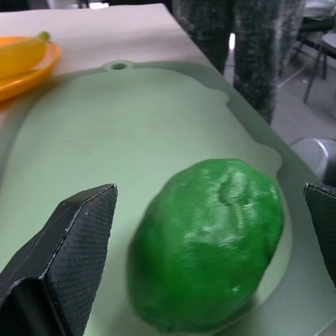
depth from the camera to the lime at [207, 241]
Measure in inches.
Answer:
3.3
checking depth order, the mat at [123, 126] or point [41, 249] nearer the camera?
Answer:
point [41, 249]
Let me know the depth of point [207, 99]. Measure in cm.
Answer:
25.5
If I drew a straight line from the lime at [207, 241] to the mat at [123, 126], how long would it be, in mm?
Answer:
161
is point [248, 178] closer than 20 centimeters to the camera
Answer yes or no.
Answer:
Yes
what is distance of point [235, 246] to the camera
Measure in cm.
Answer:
8.6
